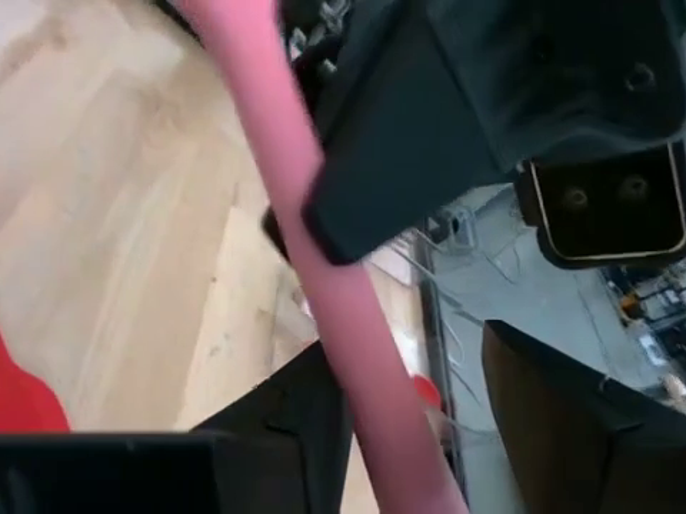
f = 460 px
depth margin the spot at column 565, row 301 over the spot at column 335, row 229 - 371.8 cm
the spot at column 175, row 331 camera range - 34.5 cm
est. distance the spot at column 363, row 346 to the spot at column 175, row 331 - 30.1 cm
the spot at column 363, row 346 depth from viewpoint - 7.4 cm
